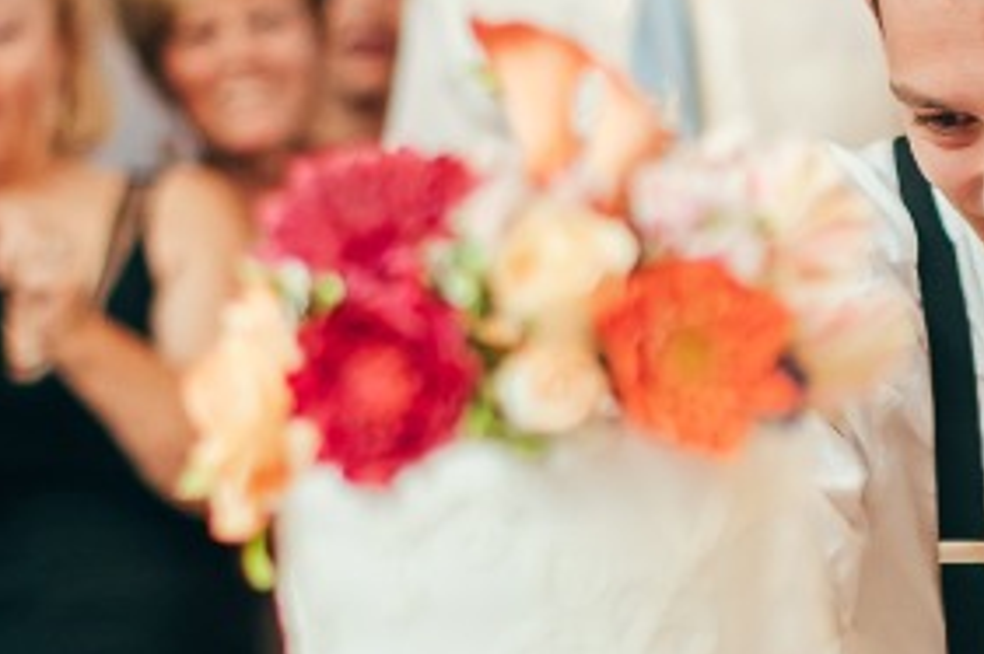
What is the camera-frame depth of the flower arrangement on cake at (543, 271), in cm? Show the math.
Edges: (185, 499), (895, 302)
Real size across the view ~ 34.7 cm
Size in the image = sqrt((895 - 185)**2 + (499 - 302)**2) = 737 px
Focal length ~ 3840 px
Depth = focal length * real size / size in the image = 3840 * 34.7 / 737 = 180.8 cm
